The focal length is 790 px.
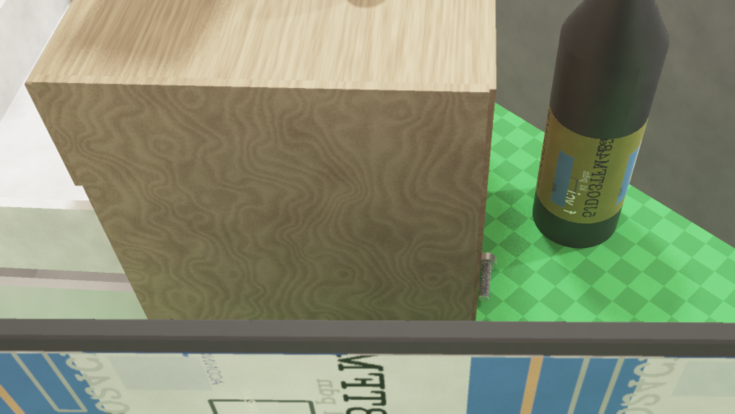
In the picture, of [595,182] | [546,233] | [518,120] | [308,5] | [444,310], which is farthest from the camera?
[518,120]

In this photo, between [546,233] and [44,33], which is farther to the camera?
[546,233]

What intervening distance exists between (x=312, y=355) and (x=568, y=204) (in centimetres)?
54.2

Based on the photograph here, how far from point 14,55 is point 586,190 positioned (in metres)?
0.534

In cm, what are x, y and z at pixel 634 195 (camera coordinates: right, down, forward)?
(28.7, -1.3, 84.4)

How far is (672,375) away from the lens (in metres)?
0.262

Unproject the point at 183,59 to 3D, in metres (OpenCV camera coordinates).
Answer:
(-0.099, -0.079, 0.424)

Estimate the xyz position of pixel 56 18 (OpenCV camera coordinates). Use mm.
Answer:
(-304, -184, 767)

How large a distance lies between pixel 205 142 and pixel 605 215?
462mm

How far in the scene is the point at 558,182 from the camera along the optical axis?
2.453 ft

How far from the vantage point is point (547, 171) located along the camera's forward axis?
2.477 ft

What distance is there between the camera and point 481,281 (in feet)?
2.521

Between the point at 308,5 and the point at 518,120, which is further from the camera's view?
the point at 518,120

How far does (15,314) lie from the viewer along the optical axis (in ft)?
2.063

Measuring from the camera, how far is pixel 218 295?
55.8cm

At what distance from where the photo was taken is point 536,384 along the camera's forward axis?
271 millimetres

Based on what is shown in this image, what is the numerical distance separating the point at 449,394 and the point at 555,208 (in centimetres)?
52.2

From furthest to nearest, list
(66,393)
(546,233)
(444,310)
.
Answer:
(546,233) > (444,310) > (66,393)

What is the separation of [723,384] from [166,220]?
0.343 meters

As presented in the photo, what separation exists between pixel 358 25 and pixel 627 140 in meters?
0.348

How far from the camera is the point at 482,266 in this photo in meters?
0.779

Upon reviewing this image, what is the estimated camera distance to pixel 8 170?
64.0 centimetres
